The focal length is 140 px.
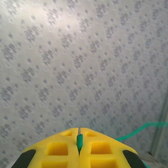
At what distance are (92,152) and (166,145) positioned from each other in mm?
955

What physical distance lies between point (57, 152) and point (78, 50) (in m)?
0.458

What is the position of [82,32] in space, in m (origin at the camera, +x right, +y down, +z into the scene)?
(-0.006, -0.185, 0.492)

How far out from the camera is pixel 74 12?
18.17 inches

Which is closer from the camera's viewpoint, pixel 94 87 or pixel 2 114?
pixel 2 114

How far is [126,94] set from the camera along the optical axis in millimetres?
675

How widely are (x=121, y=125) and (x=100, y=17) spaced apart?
0.519 metres

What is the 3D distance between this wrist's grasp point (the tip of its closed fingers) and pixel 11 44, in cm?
39.9

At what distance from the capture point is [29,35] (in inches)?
16.23

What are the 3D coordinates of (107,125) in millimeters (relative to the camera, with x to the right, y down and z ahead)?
(110, 198, 661)

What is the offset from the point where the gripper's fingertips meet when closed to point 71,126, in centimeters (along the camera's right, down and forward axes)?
(-4.8, 14.2, 47.2)

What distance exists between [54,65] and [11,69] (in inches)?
5.44

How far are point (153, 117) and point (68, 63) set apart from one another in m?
0.628

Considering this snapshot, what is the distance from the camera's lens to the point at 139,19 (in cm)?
60.3

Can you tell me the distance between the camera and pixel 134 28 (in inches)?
23.70

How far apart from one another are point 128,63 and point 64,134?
60.4 cm

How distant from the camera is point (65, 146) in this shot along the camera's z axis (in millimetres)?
70

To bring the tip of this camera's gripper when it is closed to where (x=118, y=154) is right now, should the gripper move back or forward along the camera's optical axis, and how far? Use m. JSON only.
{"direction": "back", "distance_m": 0.032}

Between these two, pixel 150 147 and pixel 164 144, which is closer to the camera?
pixel 164 144

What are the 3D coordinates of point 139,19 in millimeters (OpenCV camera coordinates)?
(239, -278, 603)

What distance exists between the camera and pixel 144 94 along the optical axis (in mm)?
737

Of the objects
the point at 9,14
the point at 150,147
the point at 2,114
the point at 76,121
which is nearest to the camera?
the point at 9,14

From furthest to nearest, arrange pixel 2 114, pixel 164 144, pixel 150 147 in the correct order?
pixel 150 147 → pixel 164 144 → pixel 2 114

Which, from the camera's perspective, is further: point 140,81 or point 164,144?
point 164,144

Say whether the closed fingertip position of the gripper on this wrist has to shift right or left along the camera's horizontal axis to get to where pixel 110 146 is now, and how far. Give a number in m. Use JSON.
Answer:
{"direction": "right", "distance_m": 0.017}

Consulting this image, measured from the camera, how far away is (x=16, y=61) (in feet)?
1.349

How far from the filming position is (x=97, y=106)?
606 mm
